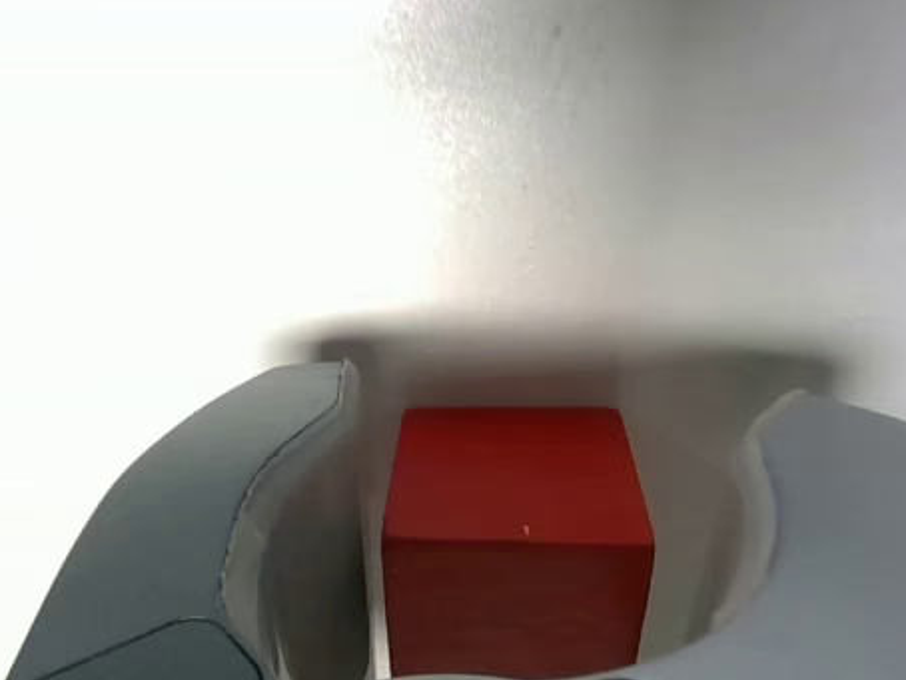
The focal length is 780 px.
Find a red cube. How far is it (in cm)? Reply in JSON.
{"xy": [519, 541], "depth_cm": 11.5}
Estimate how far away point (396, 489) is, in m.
0.127
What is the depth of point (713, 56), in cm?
11.1
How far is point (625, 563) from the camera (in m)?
0.113
